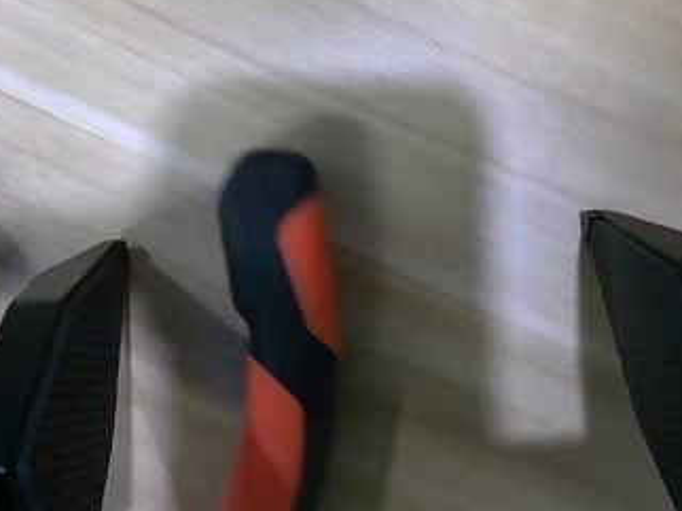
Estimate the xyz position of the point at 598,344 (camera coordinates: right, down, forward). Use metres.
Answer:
(0.044, 0.015, 0.144)

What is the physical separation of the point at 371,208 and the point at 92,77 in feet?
0.17

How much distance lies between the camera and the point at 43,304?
0.10 meters

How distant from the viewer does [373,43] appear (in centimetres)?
13.9

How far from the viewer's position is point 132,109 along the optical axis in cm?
13.7

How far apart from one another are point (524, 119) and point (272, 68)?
0.04m

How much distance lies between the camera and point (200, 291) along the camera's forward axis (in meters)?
0.14

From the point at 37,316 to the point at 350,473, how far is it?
0.07m

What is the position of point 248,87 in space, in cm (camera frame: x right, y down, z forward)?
(-1.5, -2.8, 13.8)

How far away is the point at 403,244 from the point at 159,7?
0.187 feet

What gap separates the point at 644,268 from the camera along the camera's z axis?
10.9 centimetres

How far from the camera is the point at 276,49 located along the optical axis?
5.43 inches

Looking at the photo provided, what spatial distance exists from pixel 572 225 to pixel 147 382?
0.08m

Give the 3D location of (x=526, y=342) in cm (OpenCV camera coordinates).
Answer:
(3.1, 1.5, 14.3)

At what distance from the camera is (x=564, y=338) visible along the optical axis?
0.471 ft

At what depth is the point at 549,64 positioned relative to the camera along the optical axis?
0.14m

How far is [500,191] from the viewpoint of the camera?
0.14m

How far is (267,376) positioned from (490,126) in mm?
56
